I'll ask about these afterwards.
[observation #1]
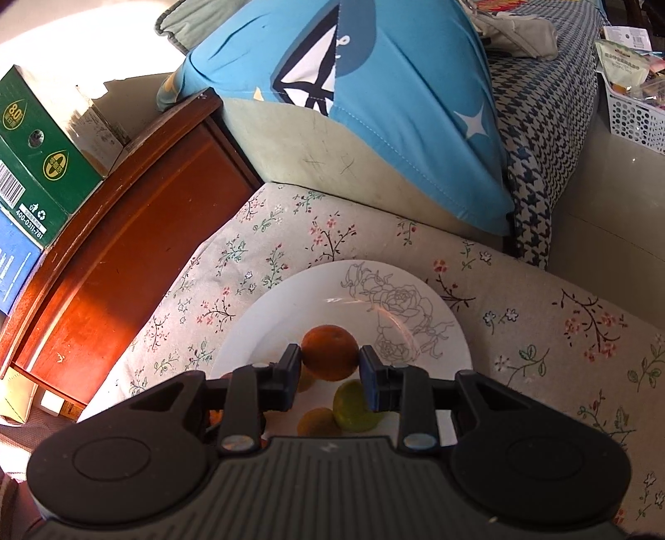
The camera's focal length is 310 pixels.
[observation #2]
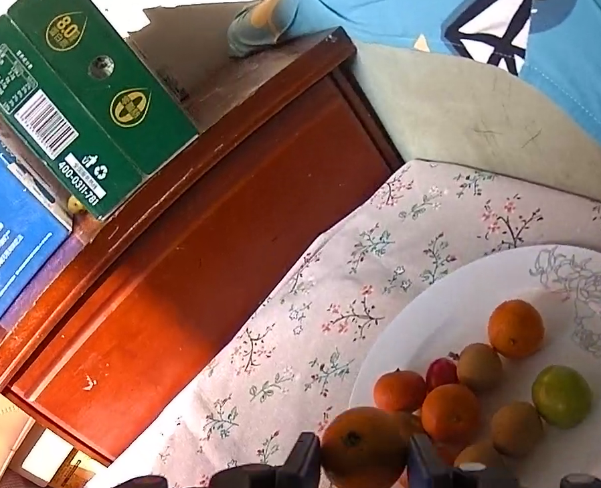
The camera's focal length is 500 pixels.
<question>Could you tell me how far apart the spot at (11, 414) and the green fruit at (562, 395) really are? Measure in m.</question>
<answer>around 0.548 meters</answer>
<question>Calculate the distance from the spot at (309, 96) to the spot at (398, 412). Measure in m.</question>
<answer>around 0.309 meters</answer>
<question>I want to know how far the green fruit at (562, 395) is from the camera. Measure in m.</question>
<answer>around 0.204 meters</answer>
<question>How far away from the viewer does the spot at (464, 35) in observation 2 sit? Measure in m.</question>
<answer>around 0.306 meters</answer>
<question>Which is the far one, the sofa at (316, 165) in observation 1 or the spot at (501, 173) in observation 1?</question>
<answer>the sofa at (316, 165) in observation 1</answer>
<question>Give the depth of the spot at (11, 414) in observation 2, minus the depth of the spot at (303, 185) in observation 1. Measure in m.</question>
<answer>0.125 meters</answer>
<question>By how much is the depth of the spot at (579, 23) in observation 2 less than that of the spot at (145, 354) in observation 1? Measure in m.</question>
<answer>0.110 meters</answer>
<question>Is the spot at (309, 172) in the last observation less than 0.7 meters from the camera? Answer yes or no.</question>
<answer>yes</answer>
